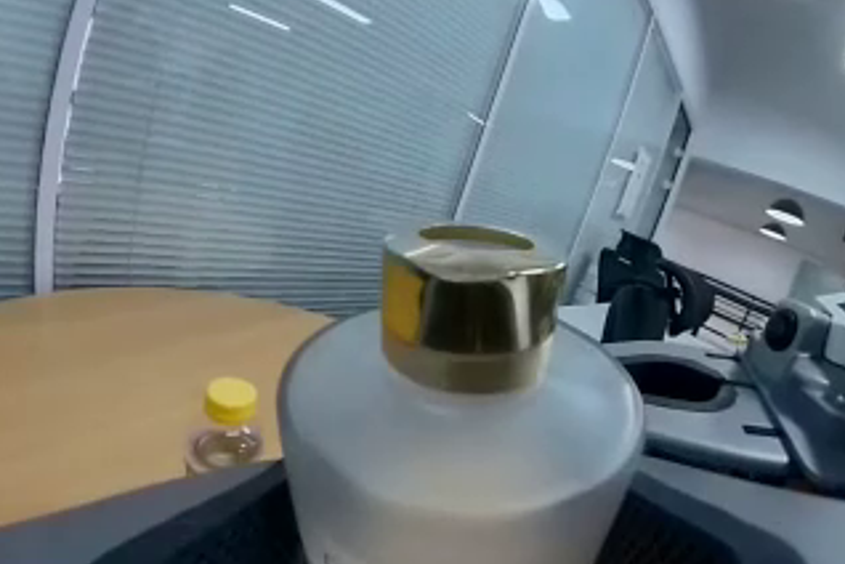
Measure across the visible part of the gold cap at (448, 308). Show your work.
True span ≈ 2.3 cm
Endpoints: (383, 308), (554, 308)
Span in the image = 554 − 383 = 171 px
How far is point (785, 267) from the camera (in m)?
3.743
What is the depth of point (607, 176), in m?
2.207
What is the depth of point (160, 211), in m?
0.680
